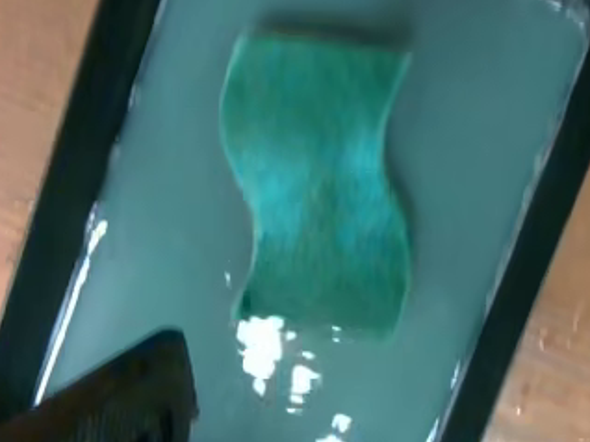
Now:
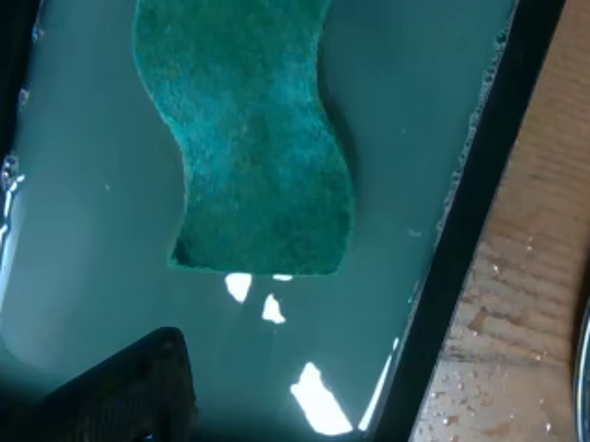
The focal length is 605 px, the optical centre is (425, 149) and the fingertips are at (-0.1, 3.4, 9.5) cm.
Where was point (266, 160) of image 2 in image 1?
[331, 224]
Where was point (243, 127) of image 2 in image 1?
[314, 192]
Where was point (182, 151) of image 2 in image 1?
[254, 213]
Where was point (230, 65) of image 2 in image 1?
[307, 134]
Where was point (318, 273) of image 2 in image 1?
[372, 338]
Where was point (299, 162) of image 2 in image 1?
[362, 227]
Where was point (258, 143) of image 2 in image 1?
[326, 208]
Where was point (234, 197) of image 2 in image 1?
[300, 258]
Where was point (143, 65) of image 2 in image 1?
[227, 132]
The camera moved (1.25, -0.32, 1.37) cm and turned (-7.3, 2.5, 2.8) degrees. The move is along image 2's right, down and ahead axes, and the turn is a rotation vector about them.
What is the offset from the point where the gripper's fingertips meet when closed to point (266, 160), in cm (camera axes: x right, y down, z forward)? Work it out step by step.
Match in image 1: (331, 224)
Lens distortion: small
Corrected for the turn = (331, 224) rotated by (7.3, -2.5, -2.8) degrees = (307, 152)
Parallax in x = 307 - 266 = 41 px
Pixels from centre = 307 - 425 = -118 px
Depth = (focal length * move right - pixels from centre * move ahead) / parallax = (605 * 1.25 - (-118) * 1.37) / 41 = (756.25 - (-161.66)) / 41 = 917.91 / 41 = 22.4 cm
Right of the camera = (x - centre x) * depth / focal length = (266 - 425) * 22.4 / 605 = -5.9 cm
Down from the camera = (y - centre y) * depth / focal length = (160 - 149) * 22.4 / 605 = 0.4 cm
Offset = (right, down, depth) - fingertips = (-5.9, 0.4, 22.4) - (-0.1, 3.4, 9.5) = (-5.8, -3.0, 12.9) cm
Would closing now pinch that exact spot? no
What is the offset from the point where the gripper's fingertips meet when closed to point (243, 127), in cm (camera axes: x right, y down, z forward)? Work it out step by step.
Match in image 1: (314, 192)
Lens distortion: small
Corrected for the turn = (314, 192) rotated by (7.3, -2.5, -2.8) degrees = (287, 121)
Parallax in x = 287 - 243 = 44 px
Pixels from centre = 287 - 425 = -138 px
Depth = (focal length * move right - pixels from centre * move ahead) / parallax = (605 * 1.25 - (-138) * 1.37) / 44 = (756.25 - (-189.06)) / 44 = 945.31 / 44 = 21.5 cm
Right of the camera = (x - centre x) * depth / focal length = (243 - 425) * 21.5 / 605 = -6.5 cm
Down from the camera = (y - centre y) * depth / focal length = (127 - 149) * 21.5 / 605 = -0.8 cm
Offset = (right, down, depth) - fingertips = (-6.5, -0.8, 21.5) - (-0.1, 3.4, 9.5) = (-6.4, -4.2, 12.0) cm
Would closing now pinch that exact spot? no
